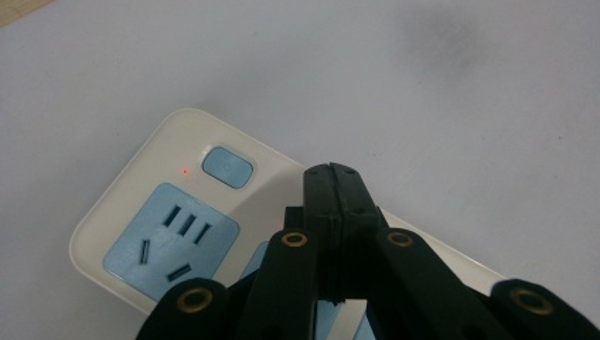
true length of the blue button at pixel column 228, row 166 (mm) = 18
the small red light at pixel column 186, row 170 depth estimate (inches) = 4
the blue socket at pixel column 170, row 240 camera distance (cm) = 10
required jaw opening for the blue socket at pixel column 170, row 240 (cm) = 3
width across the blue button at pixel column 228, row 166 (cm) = 1
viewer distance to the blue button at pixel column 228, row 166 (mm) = 115
